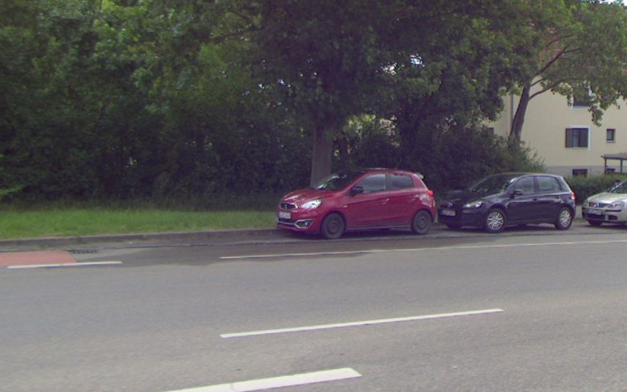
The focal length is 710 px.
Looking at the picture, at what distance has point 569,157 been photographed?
1915 inches

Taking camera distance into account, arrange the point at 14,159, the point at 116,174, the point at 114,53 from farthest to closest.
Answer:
1. the point at 116,174
2. the point at 14,159
3. the point at 114,53

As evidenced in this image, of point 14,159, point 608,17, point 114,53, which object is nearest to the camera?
point 114,53

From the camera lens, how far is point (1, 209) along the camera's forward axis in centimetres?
1790

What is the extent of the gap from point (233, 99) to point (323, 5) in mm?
8317

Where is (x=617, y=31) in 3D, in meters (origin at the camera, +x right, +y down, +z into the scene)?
(13.76, -7.15, 30.47)

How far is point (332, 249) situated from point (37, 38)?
15.1 m

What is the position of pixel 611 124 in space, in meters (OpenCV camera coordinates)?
(21.69, -5.01, 49.37)

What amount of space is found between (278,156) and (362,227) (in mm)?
9091

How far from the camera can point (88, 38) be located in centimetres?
1978

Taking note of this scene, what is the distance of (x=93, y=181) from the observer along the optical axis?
23024 millimetres

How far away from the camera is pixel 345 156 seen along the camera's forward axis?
28.6 metres

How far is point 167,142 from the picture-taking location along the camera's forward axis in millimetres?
24441

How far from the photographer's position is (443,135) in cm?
2881

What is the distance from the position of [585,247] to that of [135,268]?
803 centimetres

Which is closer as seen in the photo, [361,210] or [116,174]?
[361,210]

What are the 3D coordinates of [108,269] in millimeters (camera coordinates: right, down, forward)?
(-2734, 944, 10296)

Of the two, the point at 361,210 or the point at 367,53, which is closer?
the point at 361,210

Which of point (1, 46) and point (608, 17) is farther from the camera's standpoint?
point (608, 17)

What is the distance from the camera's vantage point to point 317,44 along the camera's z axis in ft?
56.0

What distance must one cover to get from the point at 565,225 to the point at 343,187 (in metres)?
6.62

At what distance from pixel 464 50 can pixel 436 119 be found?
1118cm

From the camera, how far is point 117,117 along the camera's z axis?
23.3 meters
